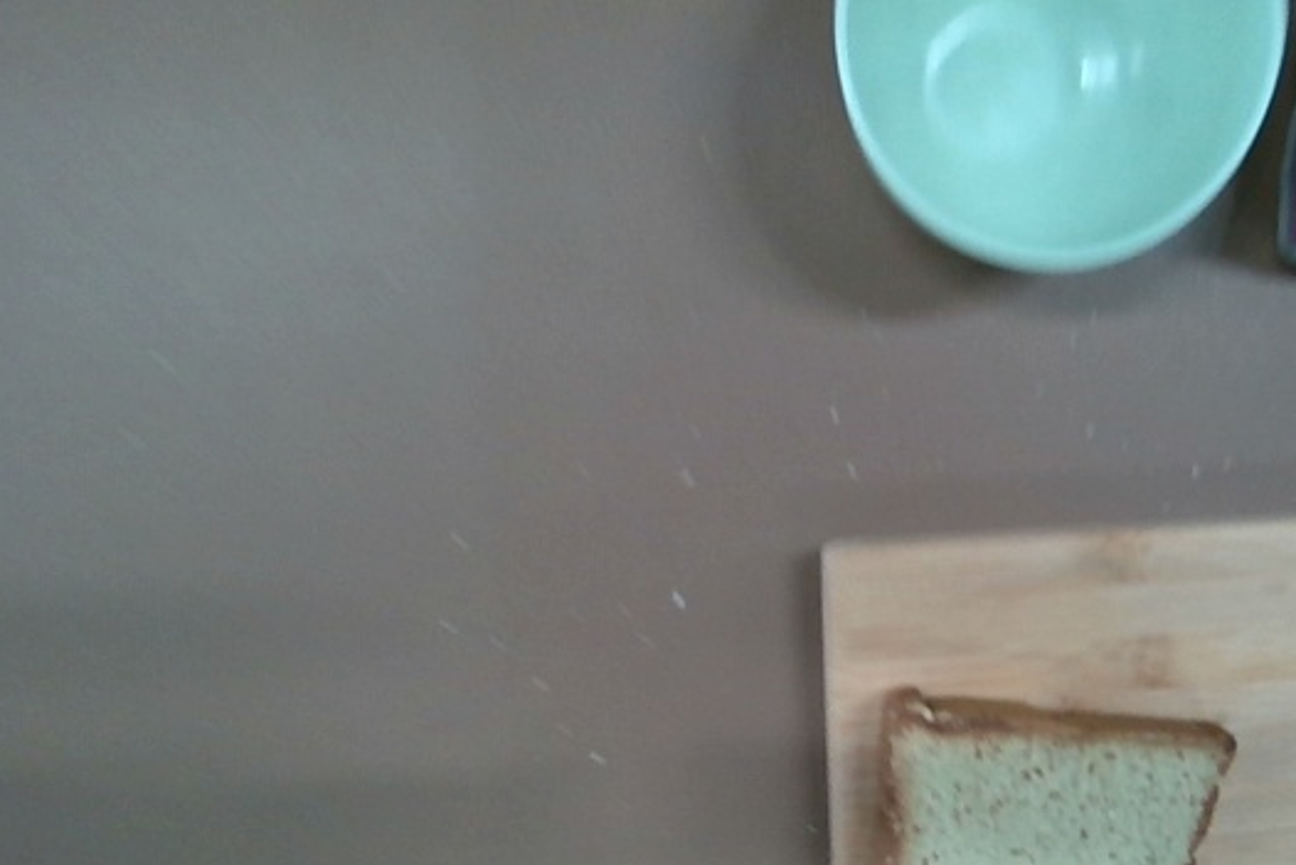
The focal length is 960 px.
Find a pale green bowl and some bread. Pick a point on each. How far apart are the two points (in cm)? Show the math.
Pale green bowl: at (1050, 109), depth ≈ 28.8 cm
Bread: at (1077, 804), depth ≈ 31.0 cm
Offset across the image ≈ 21.7 cm
Depth offset = 31.0 − 28.8 = 2.2 cm
Total distance = √(offset across the image² + depth offset²) = √(21.7² + 2.2²) = 21.8 cm
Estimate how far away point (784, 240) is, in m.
0.304
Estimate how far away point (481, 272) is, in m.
0.300
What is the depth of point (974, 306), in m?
0.311
